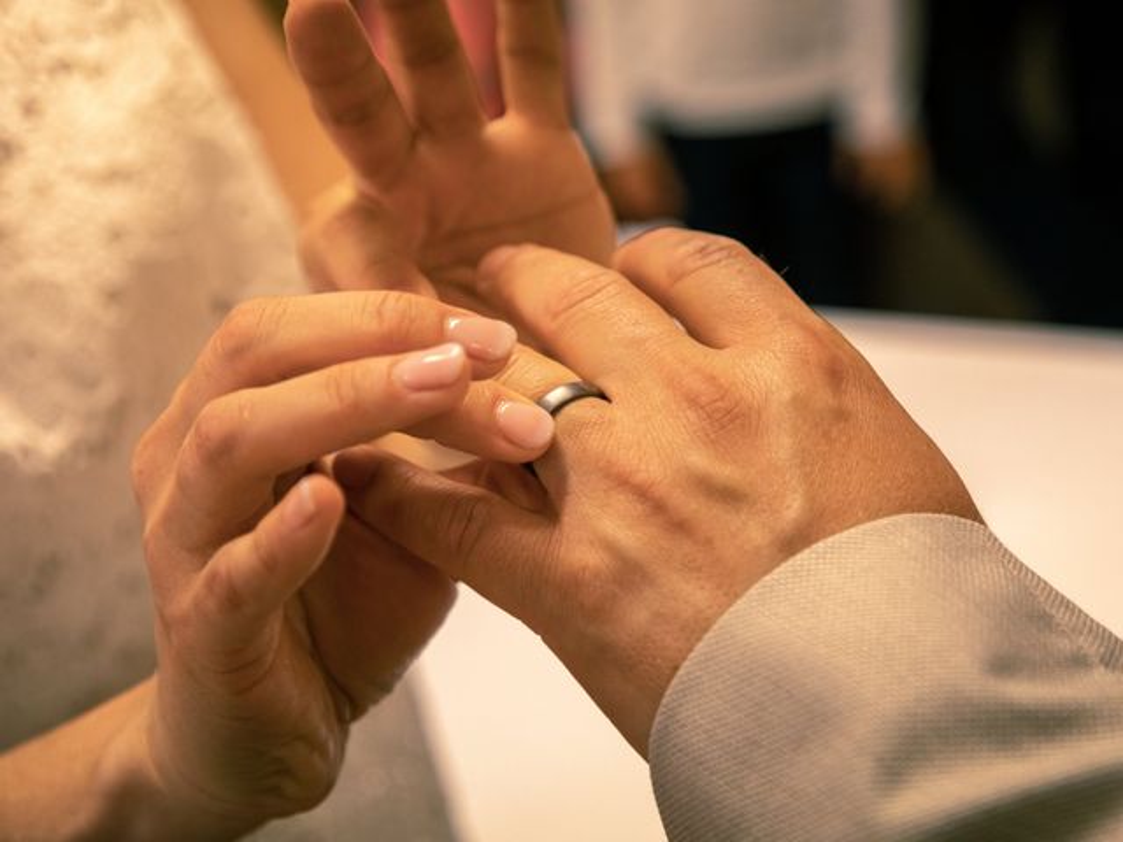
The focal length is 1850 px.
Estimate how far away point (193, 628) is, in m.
0.428
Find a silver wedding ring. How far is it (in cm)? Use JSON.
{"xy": [569, 395], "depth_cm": 44.0}
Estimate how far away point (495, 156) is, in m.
0.514
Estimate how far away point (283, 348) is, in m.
0.419
